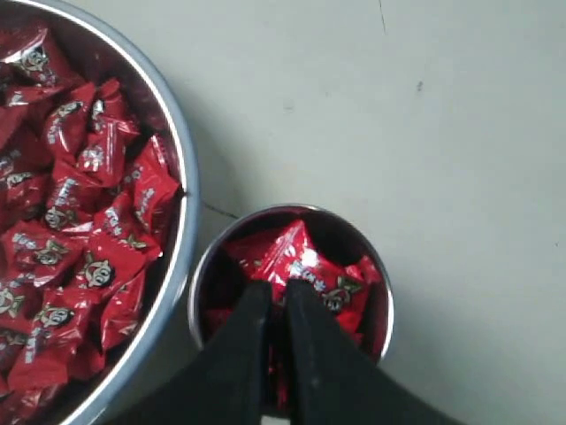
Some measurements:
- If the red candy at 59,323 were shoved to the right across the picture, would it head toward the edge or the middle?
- the middle
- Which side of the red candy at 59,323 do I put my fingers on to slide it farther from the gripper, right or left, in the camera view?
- right
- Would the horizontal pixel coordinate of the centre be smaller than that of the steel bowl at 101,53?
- no
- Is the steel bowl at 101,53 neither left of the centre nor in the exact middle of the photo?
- no
